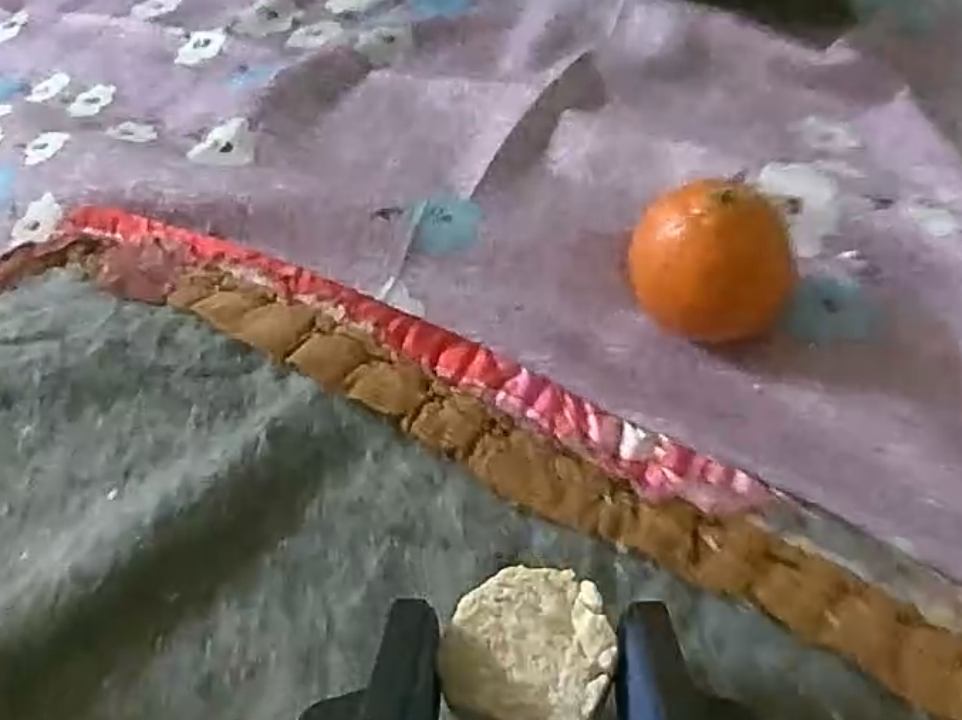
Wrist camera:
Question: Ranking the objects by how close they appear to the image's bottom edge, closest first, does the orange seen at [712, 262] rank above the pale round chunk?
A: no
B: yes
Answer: A

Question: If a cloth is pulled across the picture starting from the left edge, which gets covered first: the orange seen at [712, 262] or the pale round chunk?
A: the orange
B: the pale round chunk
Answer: B

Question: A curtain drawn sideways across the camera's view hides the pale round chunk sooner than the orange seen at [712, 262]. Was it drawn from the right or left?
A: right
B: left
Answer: B

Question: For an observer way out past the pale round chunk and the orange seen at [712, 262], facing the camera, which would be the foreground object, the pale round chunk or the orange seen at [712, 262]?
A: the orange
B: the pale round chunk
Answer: A

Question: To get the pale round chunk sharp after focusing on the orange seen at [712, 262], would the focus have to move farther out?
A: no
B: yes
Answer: A

